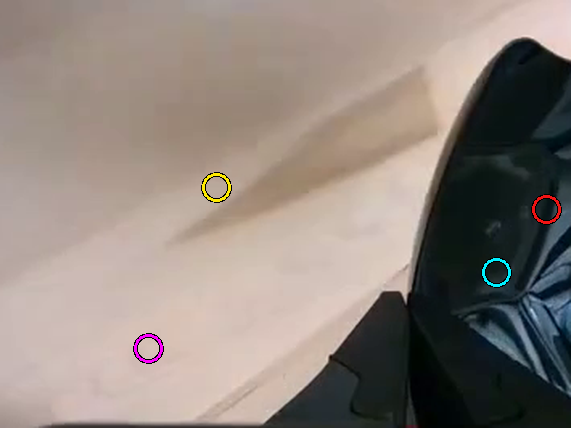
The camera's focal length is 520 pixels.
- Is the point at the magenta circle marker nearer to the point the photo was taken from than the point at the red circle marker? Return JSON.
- {"answer": false}
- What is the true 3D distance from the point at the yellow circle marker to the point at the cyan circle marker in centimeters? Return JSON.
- {"answer_cm": 10.3}
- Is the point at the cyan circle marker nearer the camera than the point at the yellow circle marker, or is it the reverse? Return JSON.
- {"answer": "point at the cyan circle marker"}
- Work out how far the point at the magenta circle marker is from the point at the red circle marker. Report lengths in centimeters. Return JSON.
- {"answer_cm": 14.7}
